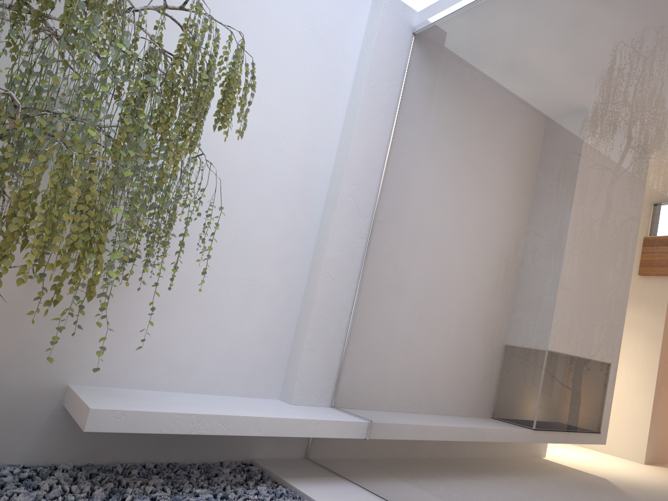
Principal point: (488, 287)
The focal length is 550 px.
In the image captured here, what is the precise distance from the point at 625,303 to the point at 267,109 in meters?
2.69

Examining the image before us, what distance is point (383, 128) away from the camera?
156 inches

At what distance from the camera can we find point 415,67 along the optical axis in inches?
157

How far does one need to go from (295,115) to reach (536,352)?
7.91 feet

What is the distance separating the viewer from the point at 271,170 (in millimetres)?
3598

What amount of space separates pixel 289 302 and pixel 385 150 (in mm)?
1267

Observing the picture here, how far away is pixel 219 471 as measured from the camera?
324 cm

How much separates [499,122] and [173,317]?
2206mm

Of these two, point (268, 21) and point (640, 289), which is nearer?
point (640, 289)

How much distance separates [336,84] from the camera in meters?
3.90

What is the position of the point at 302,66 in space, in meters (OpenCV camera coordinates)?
(-1.29, -1.50, 3.72)

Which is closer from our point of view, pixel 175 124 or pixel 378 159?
pixel 175 124

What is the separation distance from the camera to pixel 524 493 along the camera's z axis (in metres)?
2.45

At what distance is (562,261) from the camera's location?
2593 mm

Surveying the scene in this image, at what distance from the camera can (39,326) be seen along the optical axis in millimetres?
2804

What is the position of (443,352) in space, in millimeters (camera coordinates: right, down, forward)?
(-241, 362, 3051)

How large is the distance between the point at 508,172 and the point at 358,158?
4.39 feet

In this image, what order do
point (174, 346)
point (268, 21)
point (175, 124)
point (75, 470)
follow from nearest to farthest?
point (175, 124) → point (75, 470) → point (174, 346) → point (268, 21)

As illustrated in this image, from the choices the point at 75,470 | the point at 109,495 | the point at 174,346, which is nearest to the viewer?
the point at 109,495

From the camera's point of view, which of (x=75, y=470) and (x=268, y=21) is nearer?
(x=75, y=470)

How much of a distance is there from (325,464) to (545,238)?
7.11 ft

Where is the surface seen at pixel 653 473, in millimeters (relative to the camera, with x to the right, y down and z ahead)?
(632, 697, 2051)

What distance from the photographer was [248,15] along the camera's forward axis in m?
3.46
